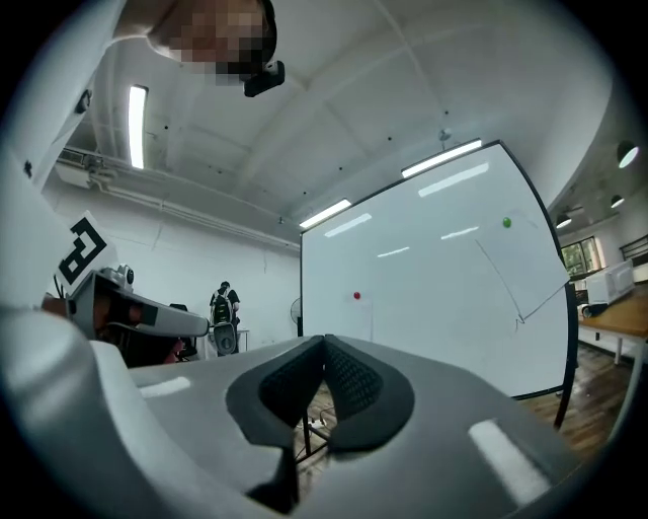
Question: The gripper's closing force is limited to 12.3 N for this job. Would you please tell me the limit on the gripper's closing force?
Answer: The gripper's closing force is limited to 12.3 N.

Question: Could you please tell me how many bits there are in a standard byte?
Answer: Eight bits

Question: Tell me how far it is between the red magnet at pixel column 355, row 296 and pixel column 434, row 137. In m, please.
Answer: Straight line: 3.19 m.

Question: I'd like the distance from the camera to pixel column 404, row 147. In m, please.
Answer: Approximately 2.25 m.

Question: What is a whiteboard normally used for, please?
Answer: A whiteboard is normally used for writing or drawing with markers that can be wiped off.

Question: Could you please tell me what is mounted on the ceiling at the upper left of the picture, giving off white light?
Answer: It is a long, bright ceiling light.

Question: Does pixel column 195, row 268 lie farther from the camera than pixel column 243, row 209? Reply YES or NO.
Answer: NO.

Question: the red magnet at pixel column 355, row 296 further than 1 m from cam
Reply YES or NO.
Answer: NO.

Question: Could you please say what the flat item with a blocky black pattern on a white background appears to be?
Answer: A printed square marker

